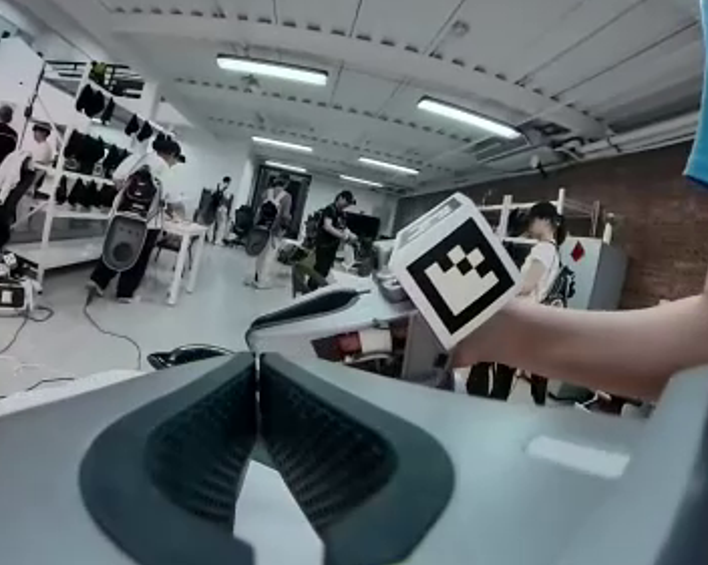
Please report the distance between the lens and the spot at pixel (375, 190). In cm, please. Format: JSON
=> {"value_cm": 508.5}
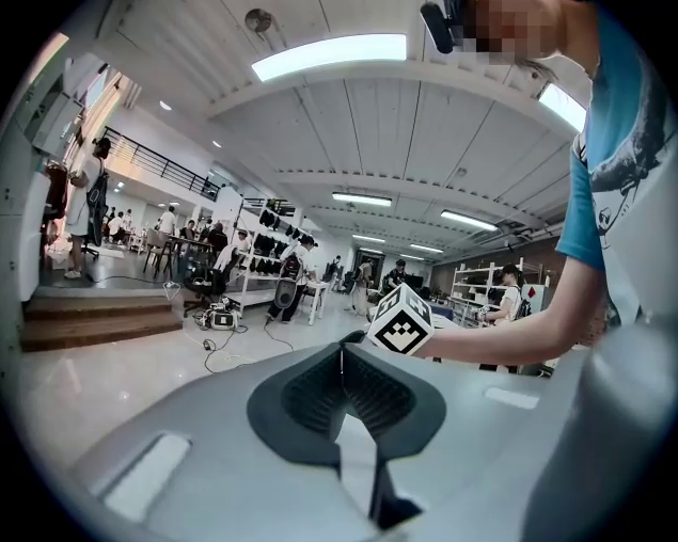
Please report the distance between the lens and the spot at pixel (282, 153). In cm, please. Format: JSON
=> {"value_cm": 232.3}
